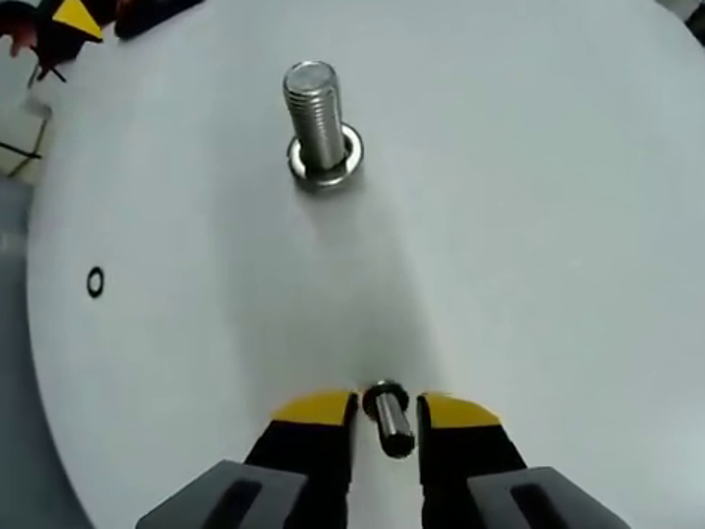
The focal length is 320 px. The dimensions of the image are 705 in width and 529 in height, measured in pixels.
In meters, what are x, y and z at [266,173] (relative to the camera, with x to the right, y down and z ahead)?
(-0.046, -0.048, 0.159)

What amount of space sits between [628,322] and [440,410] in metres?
0.145

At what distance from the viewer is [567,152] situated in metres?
0.157

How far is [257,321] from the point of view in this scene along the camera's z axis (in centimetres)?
14.4

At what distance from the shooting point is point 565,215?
0.489 ft

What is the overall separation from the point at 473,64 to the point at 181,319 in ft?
0.777

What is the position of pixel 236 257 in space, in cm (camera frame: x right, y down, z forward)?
(-5.8, -0.4, 15.0)

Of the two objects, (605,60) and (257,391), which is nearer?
(257,391)

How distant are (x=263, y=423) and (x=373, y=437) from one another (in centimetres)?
5.2

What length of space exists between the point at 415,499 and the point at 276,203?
16.5cm

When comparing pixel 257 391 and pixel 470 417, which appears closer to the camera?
pixel 470 417

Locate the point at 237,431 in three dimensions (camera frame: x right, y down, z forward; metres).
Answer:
(-0.058, 0.082, 0.133)

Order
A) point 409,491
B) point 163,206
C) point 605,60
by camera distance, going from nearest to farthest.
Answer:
point 409,491
point 163,206
point 605,60

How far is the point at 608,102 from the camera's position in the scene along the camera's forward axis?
0.167 metres

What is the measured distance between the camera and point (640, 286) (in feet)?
0.454

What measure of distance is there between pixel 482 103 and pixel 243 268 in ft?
0.549

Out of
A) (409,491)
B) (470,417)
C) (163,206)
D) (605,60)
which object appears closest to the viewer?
(470,417)

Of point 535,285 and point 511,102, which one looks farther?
point 511,102

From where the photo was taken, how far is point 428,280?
0.475 feet

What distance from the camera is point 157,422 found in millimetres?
134

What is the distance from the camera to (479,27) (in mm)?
181

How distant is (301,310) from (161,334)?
0.080 m

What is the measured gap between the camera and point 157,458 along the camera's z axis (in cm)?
12.9
